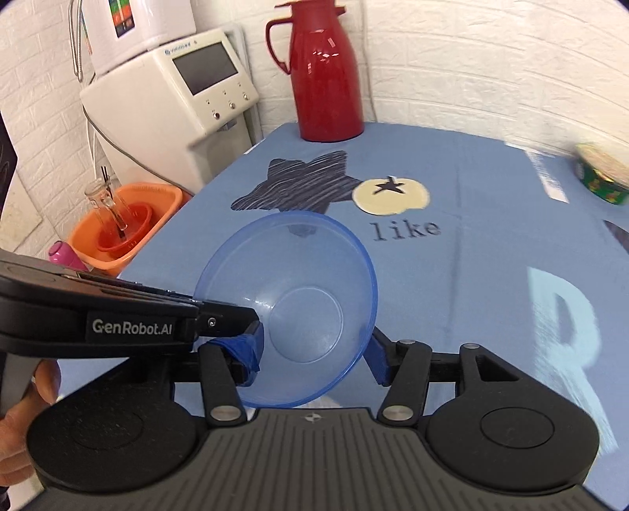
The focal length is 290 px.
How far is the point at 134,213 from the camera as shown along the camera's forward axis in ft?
2.31

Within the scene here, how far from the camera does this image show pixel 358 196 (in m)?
0.40

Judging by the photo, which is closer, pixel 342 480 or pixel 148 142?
pixel 342 480

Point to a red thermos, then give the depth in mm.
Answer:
(328, 79), 476 mm

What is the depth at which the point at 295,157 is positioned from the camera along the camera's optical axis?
519mm

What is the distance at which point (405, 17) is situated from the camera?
0.41m

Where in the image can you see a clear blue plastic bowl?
[299, 283]

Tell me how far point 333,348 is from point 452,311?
15.9 cm

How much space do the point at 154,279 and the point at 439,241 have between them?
35.9 cm

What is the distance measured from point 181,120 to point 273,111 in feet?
0.86

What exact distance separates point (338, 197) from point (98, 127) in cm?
73.4

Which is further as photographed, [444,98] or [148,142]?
[148,142]

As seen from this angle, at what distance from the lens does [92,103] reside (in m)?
0.54

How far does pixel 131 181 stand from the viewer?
2.367 ft

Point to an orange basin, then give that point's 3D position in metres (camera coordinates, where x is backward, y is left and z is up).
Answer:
(165, 196), at (-0.673, 0.382, 0.154)

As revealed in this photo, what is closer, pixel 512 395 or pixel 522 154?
pixel 512 395

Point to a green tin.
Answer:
(602, 177)

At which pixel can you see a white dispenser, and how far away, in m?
[177, 94], 0.460 m

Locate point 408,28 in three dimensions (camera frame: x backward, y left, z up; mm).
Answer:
(-423, -184, 447)

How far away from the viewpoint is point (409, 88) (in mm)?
521

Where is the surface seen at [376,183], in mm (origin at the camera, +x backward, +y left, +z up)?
(-421, -93, 108)

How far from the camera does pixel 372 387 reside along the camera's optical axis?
218 millimetres

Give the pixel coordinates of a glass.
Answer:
[104, 197]
